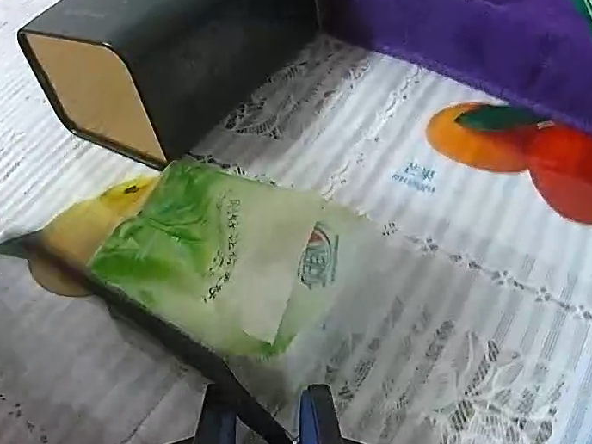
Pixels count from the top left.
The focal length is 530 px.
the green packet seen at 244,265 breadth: 5 cm
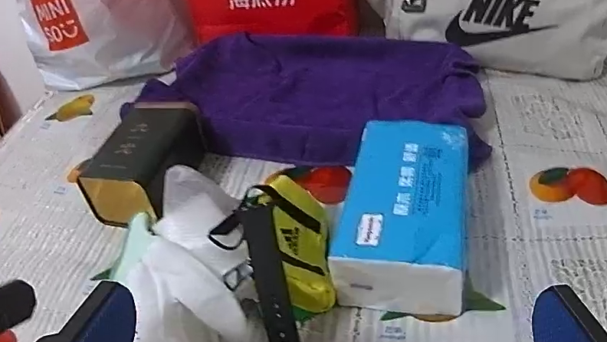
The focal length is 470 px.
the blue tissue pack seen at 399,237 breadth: 9 cm
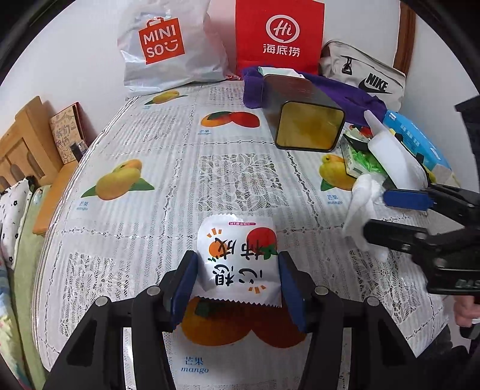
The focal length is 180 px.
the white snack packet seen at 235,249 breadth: 5 cm
